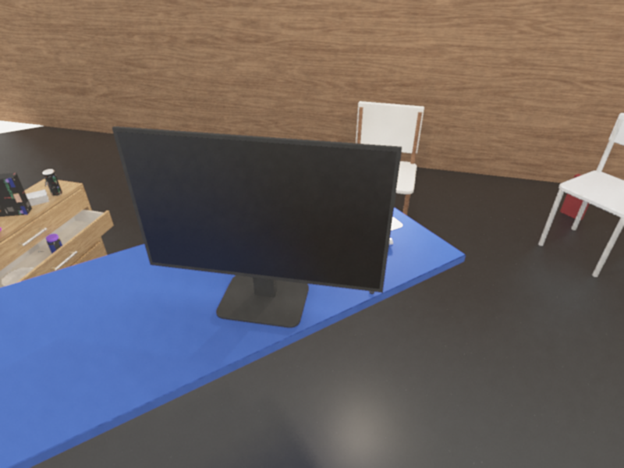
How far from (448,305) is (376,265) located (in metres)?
1.59

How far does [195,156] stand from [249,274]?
332 millimetres

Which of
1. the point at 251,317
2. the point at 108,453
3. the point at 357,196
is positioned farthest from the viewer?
the point at 108,453

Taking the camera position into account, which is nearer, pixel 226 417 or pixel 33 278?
pixel 33 278

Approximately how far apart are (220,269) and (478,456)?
1.37 metres

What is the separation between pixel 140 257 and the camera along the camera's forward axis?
126.9 centimetres

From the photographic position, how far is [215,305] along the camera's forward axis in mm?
1101

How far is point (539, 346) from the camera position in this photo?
85.07 inches

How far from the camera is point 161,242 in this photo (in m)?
1.06

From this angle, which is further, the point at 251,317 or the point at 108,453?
the point at 108,453

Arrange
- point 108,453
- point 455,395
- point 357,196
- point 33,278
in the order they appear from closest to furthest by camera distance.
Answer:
point 357,196 → point 33,278 → point 108,453 → point 455,395

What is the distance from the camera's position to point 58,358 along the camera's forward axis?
95.9cm

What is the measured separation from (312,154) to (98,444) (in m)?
1.62

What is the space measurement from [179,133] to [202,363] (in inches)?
20.00

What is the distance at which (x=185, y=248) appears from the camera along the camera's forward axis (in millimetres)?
1053

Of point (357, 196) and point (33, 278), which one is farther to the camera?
point (33, 278)

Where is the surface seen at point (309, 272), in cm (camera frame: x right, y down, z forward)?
(-0.7, 9.5, 102.7)

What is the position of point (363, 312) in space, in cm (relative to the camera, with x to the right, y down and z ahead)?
(29.2, 44.1, 235.8)

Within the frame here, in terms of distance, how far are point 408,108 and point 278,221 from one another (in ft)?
6.63

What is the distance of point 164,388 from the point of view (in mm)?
896

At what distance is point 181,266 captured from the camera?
109.2 centimetres

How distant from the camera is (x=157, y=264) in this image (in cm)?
110.4

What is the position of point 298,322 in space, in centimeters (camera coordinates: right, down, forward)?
(-3.4, 22.0, 104.0)
